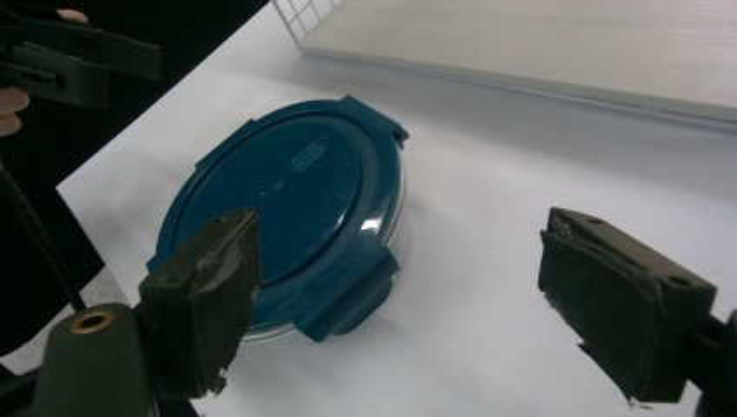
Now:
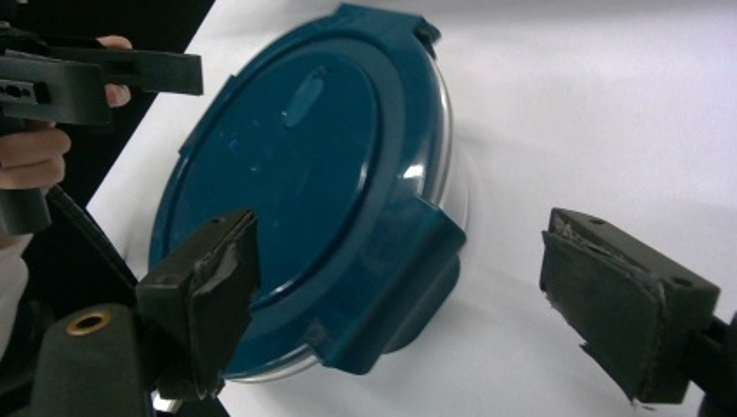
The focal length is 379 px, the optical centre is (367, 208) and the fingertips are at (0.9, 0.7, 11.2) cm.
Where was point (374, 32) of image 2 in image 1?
[366, 123]
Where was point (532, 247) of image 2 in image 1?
[444, 289]
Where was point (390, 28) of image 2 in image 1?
[377, 124]
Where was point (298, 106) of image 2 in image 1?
[305, 159]
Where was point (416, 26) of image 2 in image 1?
[394, 128]
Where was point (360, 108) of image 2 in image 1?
[345, 171]
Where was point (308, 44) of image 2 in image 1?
[318, 115]
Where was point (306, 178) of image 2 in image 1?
[299, 207]
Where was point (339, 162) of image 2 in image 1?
[328, 204]
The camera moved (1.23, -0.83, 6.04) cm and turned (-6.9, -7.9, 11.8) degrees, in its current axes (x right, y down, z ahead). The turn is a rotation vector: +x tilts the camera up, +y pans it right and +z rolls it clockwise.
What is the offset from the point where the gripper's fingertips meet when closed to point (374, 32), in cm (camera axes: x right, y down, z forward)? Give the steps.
In image 1: (366, 123)
Lens distortion: small
Without the rotation = (366, 123) rotated by (6.9, 7.9, -11.8) degrees = (396, 70)
Shift in y = 70 - 32 = 38 px
Pixels from centre = 70 - 208 = -138 px
Depth = (focal length × move down - pixels from centre × move ahead) / shift = (379 × (-0.83) - (-138) × 6.04) / 38 = (-314.57 - (-833.52)) / 38 = 518.95 / 38 = 13.7 cm
Right of the camera = (x - centre x) × depth / focal length = (374 - 367) × 13.7 / 379 = 0.3 cm
Down from the camera = (y - centre y) × depth / focal length = (32 - 208) × 13.7 / 379 = -6.4 cm
Offset = (right, down, depth) - fingertips = (0.3, -6.4, 13.7) - (0.9, 0.7, 11.2) = (-0.6, -7.1, 2.5) cm
If I closed now, would that point be between the fingertips? no
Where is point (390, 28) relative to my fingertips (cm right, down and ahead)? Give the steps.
In image 1: (377, 124)
Lens distortion: small
Without the rotation = (377, 124) rotated by (6.9, 7.9, -11.8) degrees = (408, 68)
Shift in y = 68 - 28 = 40 px
Pixels from centre = 68 - 208 = -140 px
Depth = (focal length × move down - pixels from centre × move ahead) / shift = (379 × (-0.83) - (-140) × 6.04) / 40 = (-314.57 - (-845.6)) / 40 = 531.03 / 40 = 13.3 cm
Right of the camera = (x - centre x) × depth / focal length = (390 - 367) × 13.3 / 379 = 0.8 cm
Down from the camera = (y - centre y) × depth / focal length = (28 - 208) × 13.3 / 379 = -6.3 cm
Offset = (right, down, depth) - fingertips = (0.8, -6.3, 13.3) - (0.9, 0.7, 11.2) = (-0.1, -7.0, 2.1) cm
If I closed now, would that point be between the fingertips? no
